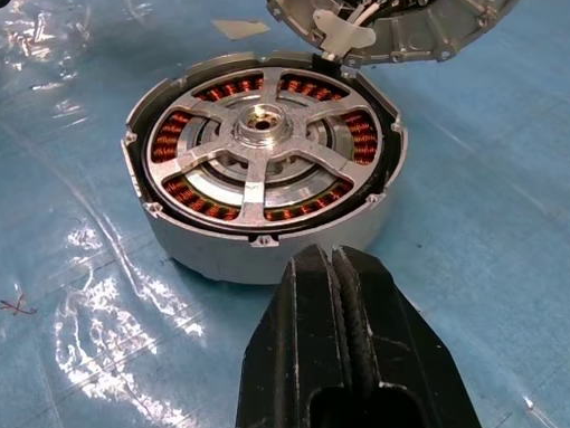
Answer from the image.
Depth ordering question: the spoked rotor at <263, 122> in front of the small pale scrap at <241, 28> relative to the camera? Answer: Yes
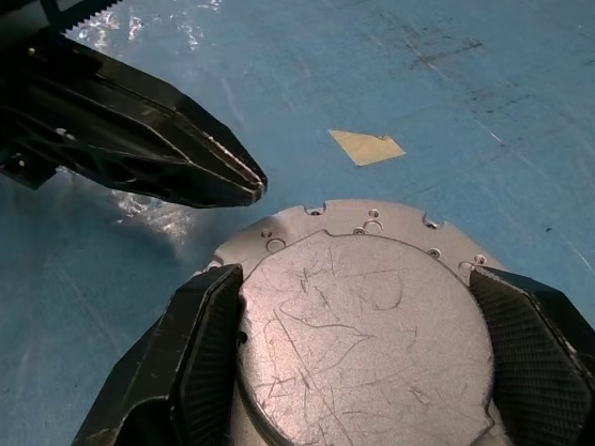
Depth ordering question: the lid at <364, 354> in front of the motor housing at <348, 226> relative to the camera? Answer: Yes
